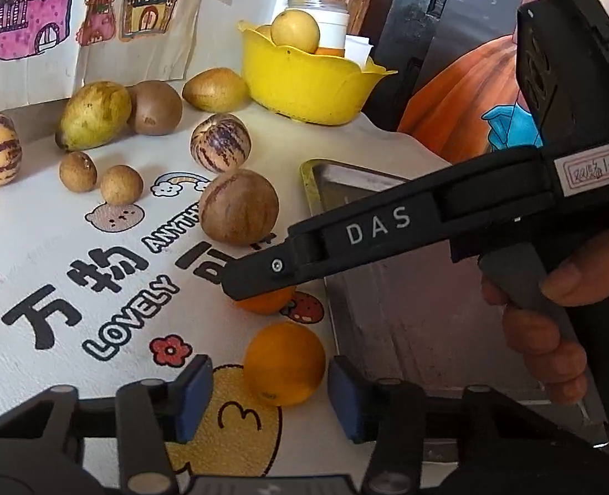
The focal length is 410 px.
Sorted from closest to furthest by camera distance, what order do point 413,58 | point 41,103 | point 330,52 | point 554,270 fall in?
point 554,270, point 41,103, point 330,52, point 413,58

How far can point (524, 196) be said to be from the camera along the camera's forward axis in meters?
0.107

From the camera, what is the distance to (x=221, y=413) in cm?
15.4

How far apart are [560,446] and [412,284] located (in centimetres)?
22.5

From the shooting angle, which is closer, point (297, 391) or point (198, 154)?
point (297, 391)

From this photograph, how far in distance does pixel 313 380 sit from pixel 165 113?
283 millimetres

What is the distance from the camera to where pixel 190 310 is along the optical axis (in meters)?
0.196

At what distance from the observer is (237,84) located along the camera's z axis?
1.462ft

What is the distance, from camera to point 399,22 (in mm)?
743

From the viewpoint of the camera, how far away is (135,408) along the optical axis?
0.269 feet

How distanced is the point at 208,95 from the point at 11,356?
370 millimetres

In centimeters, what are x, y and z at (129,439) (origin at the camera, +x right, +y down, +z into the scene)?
(-3.3, 3.6, 6.6)

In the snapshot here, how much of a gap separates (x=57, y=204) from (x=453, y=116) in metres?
0.798

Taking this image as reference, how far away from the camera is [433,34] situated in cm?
73.8

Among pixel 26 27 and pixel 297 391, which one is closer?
pixel 297 391

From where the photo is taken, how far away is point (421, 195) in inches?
4.51

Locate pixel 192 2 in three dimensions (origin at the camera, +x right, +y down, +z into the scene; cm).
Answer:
(-12.1, -27.9, 39.2)

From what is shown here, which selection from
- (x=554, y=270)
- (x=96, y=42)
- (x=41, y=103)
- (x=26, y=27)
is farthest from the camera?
(x=96, y=42)

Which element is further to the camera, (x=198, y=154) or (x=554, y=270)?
(x=198, y=154)

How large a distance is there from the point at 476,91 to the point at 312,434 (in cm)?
82.1

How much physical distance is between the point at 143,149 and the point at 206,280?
17.1 centimetres

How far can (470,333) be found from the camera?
25.5 cm

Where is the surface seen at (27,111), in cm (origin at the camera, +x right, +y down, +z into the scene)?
(-21.4, -11.1, 25.6)
